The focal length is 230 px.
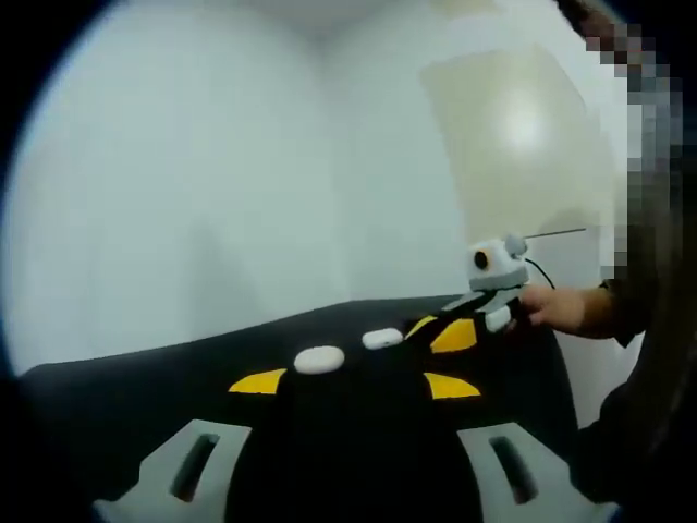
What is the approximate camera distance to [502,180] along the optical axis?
564 mm

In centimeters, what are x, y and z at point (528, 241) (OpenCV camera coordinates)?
(51.0, -8.0, 53.8)

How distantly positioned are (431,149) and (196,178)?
75.6 cm

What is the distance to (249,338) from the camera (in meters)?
0.471

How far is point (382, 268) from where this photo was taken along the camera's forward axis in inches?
34.09

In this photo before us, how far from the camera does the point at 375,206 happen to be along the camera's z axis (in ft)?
2.812

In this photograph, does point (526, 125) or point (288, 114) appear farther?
point (288, 114)

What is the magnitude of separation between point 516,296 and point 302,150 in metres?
0.885

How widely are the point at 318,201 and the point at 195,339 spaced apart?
0.665 metres

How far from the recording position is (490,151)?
1.874 feet

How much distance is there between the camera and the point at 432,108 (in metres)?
0.658

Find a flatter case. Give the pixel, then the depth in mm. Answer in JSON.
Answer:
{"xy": [382, 339], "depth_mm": 336}

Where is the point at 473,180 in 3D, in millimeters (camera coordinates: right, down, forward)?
(372, -279, 625)

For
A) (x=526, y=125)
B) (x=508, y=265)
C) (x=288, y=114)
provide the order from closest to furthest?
(x=508, y=265), (x=526, y=125), (x=288, y=114)

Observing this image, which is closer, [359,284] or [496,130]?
[496,130]

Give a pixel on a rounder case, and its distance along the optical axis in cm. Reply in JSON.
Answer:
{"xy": [319, 360], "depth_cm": 26.3}

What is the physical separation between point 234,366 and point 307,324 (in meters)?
0.285

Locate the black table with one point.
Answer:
(131, 381)

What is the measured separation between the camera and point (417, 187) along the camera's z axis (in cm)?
74.6

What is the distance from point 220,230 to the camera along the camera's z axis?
0.569 metres
